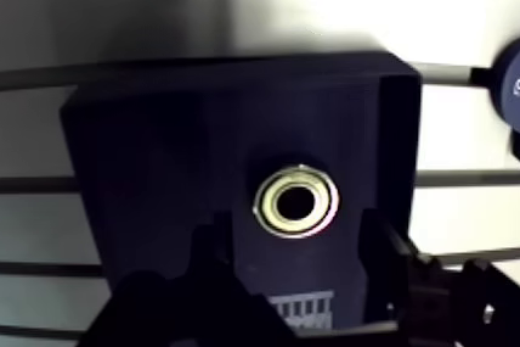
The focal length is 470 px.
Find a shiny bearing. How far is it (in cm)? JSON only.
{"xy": [297, 195], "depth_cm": 18.7}
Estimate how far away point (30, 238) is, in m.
0.216
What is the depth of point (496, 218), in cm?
21.2
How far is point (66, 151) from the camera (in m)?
0.194
